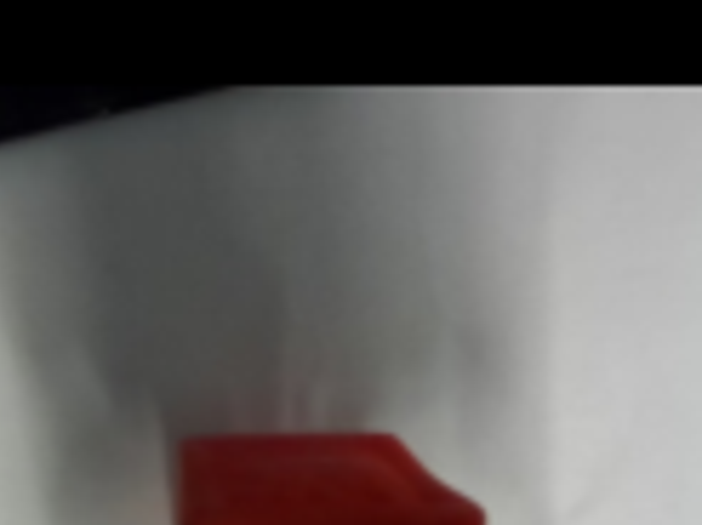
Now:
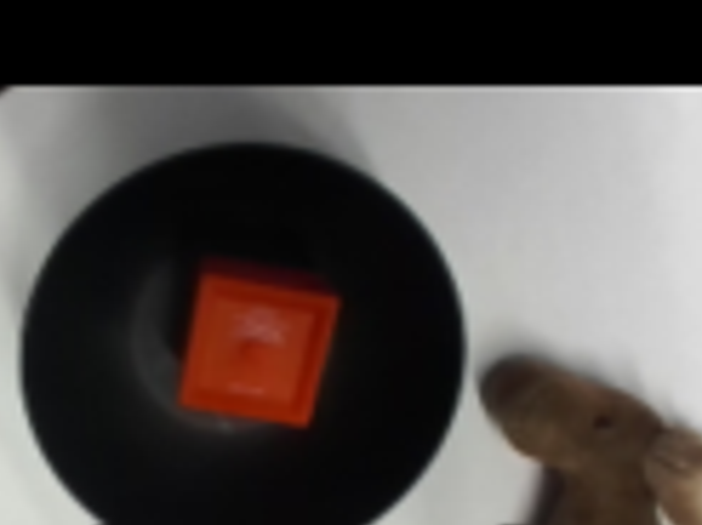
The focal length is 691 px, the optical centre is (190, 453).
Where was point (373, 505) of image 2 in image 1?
out of view
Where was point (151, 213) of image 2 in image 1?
out of view
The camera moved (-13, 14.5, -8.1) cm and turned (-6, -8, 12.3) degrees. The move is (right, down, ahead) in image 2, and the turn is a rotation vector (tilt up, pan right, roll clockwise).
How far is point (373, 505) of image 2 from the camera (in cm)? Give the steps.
Match in image 1: out of view, so can't triangulate
Estimated depth ≈ 29.6 cm
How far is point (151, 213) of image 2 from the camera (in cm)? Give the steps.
Match in image 1: out of view, so can't triangulate
Estimated depth ≈ 27.9 cm
